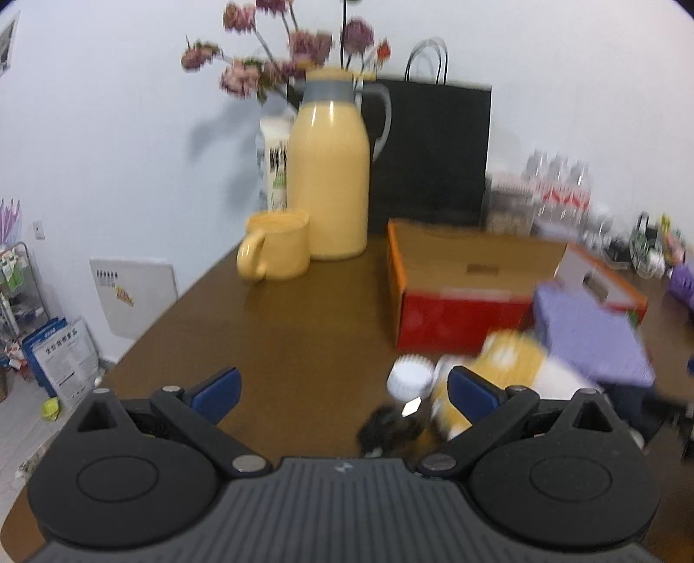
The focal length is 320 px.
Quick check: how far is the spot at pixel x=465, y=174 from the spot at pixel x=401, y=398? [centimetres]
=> 48.2
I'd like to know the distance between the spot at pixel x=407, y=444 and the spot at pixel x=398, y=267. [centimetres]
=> 17.4
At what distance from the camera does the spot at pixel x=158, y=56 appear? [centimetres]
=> 60.1
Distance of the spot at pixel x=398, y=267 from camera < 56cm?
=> yep
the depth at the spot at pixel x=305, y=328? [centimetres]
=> 35.4
